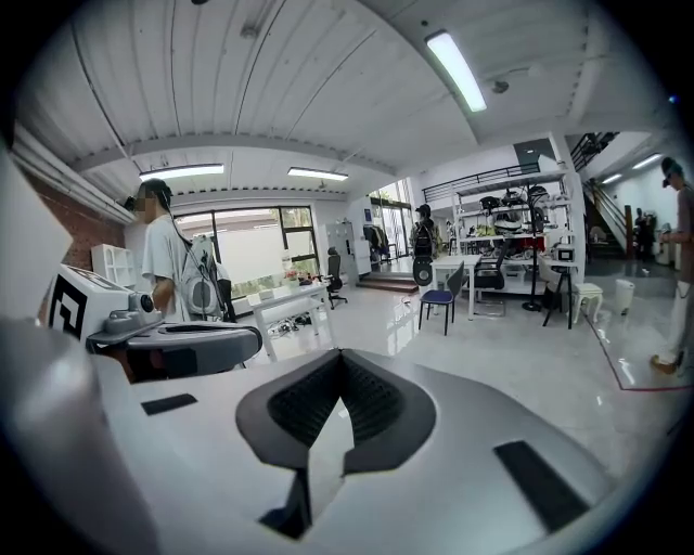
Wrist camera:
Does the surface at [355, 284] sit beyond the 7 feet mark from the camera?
yes
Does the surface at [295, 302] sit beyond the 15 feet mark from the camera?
no
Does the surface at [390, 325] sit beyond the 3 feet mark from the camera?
yes
